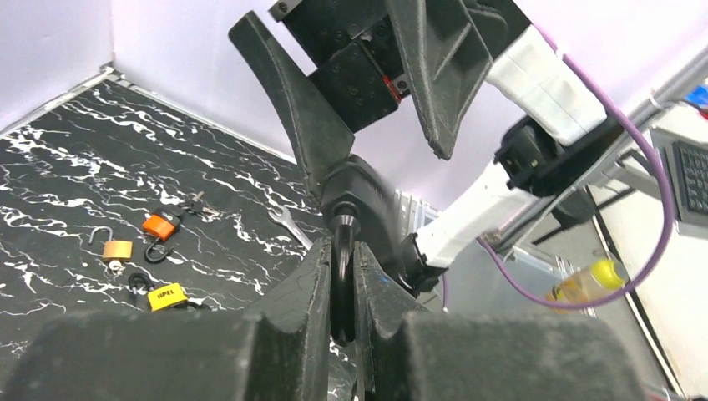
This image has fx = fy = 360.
1. How much farther from the camera is the surface at column 558, row 246 than the surface at column 407, row 298?
[1] 235.1 centimeters [2] 376.3 centimeters
[1] 235.1 centimeters
2. What is the distance between the camera and the surface at column 185, row 195?
[1] 252.7 centimeters [2] 34.9 centimeters [3] 130.6 centimeters [4] 67.5 centimeters
[4] 67.5 centimeters
3. Depth difference? the surface at column 556, row 81 vs. the surface at column 486, row 53.
[1] 3.4 centimeters [2] 5.7 centimeters [3] 15.9 centimeters [4] 9.5 centimeters
[3] 15.9 centimeters
